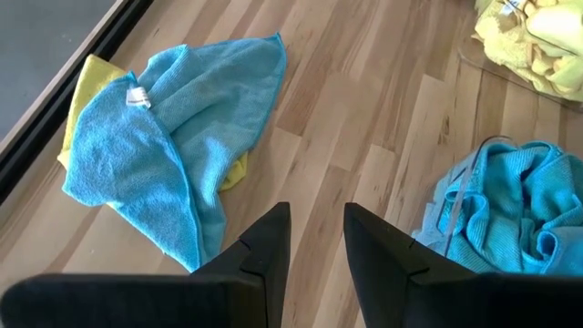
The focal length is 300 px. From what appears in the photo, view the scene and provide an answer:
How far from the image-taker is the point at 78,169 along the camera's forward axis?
0.29 m

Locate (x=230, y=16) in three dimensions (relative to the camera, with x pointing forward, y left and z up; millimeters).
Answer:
(432, 93, 220)

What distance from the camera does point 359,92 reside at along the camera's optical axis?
1.370 feet

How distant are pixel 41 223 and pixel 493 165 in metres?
0.48

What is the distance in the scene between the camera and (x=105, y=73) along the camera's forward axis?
349 millimetres

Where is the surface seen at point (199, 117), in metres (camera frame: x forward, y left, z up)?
(0.347, 0.112, 0.058)

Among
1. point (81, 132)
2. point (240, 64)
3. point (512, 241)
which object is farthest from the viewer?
point (240, 64)

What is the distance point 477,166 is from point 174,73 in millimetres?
340

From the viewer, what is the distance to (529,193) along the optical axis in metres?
0.29

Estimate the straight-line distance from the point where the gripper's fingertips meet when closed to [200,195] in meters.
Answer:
0.24

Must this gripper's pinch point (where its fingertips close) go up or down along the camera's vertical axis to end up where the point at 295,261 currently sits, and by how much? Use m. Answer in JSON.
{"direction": "down", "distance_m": 0.088}

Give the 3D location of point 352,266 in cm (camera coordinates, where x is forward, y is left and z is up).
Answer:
(9.5, -1.9, -3.2)

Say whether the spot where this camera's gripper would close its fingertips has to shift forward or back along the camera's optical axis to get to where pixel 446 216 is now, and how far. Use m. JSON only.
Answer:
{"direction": "forward", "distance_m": 0.188}

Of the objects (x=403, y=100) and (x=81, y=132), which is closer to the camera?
(x=81, y=132)

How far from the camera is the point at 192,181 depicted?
32.3cm

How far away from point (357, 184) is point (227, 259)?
0.33m

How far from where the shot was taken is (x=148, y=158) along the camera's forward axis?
0.31 meters

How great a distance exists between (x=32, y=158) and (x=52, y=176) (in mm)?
30

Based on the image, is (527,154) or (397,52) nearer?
(527,154)

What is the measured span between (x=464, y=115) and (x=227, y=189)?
351 mm

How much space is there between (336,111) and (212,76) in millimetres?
167

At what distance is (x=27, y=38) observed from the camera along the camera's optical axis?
1279 millimetres

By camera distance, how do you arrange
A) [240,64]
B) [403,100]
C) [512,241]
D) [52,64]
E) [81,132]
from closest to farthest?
[512,241] → [81,132] → [240,64] → [403,100] → [52,64]

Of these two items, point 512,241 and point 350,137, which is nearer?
point 512,241

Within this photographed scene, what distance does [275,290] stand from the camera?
0.07 m

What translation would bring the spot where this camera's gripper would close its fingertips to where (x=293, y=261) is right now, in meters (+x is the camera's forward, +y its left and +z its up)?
(0.226, 0.010, -0.088)

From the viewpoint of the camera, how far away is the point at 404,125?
41.0 cm
